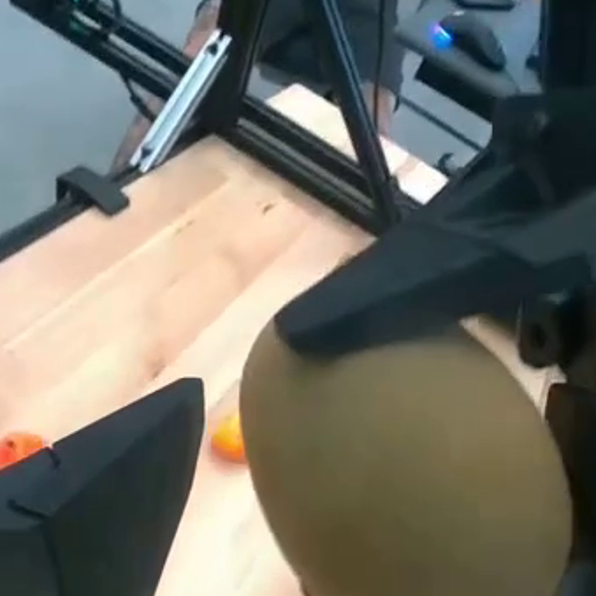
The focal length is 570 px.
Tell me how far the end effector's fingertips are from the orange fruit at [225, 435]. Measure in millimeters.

298 millimeters

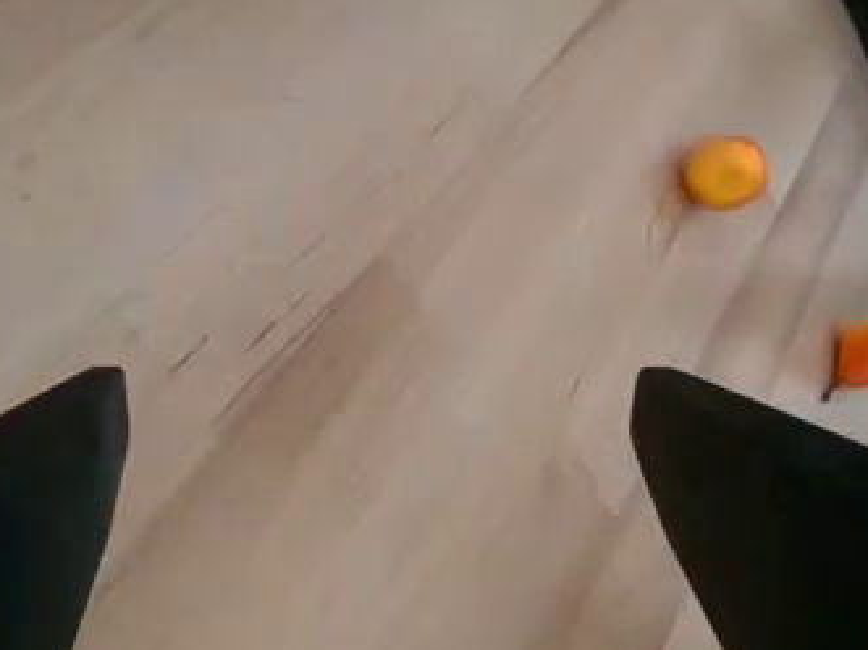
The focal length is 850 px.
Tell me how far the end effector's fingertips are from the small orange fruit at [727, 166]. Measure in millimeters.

276 millimeters

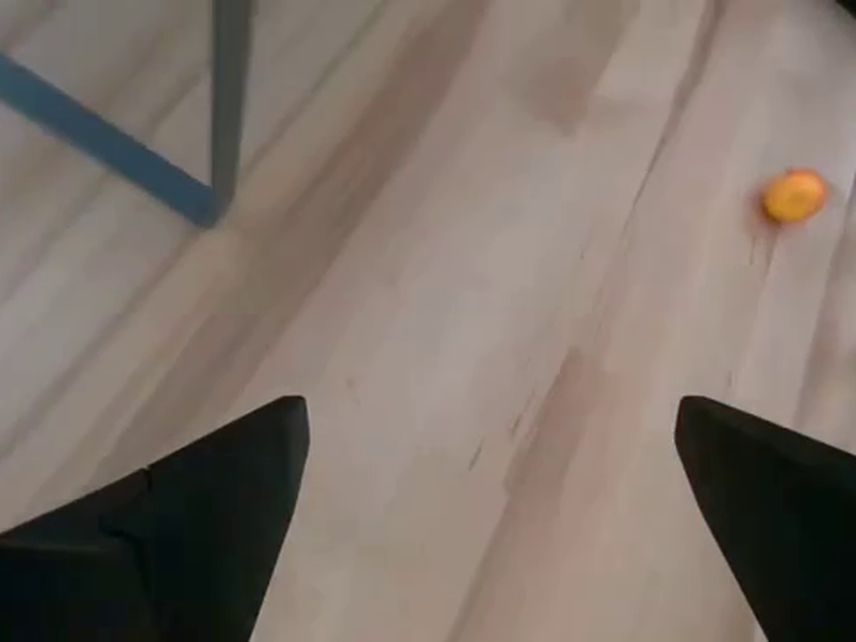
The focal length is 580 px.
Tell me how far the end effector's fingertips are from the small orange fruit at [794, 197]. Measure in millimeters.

298 millimeters

